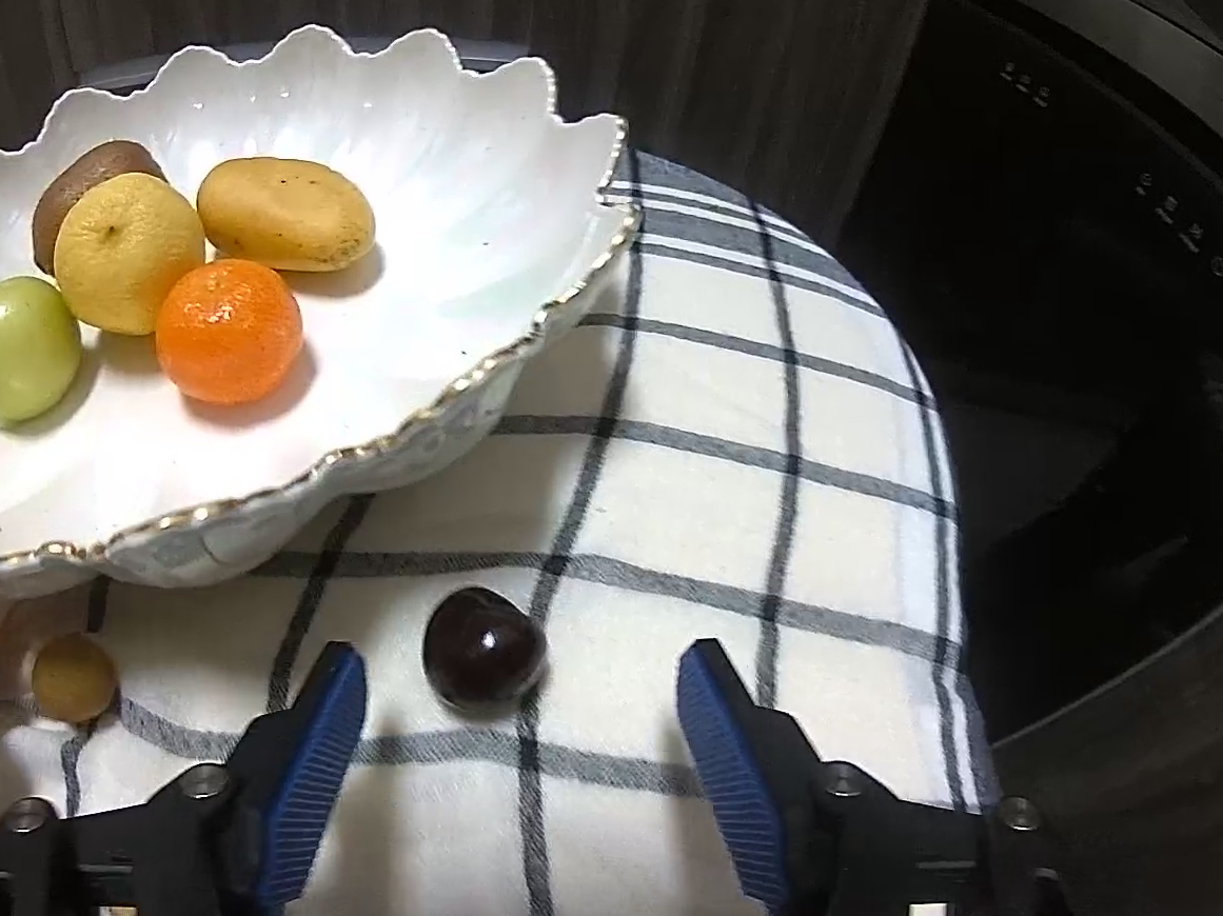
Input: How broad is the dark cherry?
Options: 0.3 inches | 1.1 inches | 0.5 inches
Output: 1.1 inches
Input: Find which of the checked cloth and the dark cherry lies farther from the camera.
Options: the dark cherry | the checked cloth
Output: the checked cloth
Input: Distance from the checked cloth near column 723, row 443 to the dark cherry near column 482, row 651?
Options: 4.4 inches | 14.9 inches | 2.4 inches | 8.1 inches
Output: 4.4 inches
